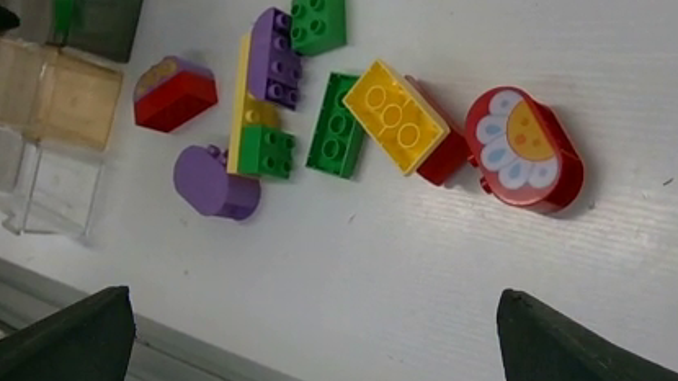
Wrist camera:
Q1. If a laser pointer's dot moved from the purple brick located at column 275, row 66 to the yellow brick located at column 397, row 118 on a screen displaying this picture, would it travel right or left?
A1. right

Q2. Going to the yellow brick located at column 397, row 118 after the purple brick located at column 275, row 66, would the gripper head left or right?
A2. right

